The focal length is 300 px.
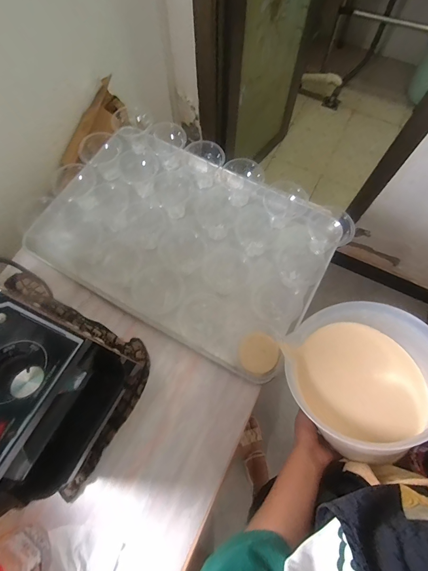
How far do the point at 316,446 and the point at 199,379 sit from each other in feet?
0.746

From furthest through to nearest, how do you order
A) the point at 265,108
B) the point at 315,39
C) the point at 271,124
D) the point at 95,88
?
1. the point at 315,39
2. the point at 271,124
3. the point at 265,108
4. the point at 95,88

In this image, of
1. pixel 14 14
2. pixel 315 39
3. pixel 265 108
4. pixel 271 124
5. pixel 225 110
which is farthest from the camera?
pixel 315 39

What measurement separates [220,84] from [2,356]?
1150mm

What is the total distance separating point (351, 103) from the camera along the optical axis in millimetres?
1988

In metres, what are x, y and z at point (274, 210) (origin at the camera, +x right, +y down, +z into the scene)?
(0.143, -0.177, 0.717)

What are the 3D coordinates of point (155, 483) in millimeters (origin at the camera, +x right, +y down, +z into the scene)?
(-100, 340, 525)

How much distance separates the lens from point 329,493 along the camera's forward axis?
0.443m

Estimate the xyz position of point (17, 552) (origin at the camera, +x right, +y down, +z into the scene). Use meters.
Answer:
(-0.283, 0.383, 0.438)

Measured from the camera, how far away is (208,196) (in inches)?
28.56

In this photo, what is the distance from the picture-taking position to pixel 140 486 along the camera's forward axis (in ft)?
1.718

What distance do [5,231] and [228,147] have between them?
1006 mm

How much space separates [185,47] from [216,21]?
0.120 meters

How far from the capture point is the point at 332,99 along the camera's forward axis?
2005 millimetres

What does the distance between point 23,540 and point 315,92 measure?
2.356 meters

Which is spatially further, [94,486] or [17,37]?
[17,37]

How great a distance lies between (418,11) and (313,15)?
71.7 centimetres

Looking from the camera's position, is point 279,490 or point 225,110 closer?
point 279,490

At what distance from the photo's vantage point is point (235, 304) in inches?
24.52

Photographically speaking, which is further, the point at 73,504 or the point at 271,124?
the point at 271,124

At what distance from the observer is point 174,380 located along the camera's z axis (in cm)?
58.1

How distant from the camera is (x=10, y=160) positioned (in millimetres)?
669

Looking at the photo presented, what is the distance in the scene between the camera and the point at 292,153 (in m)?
1.867
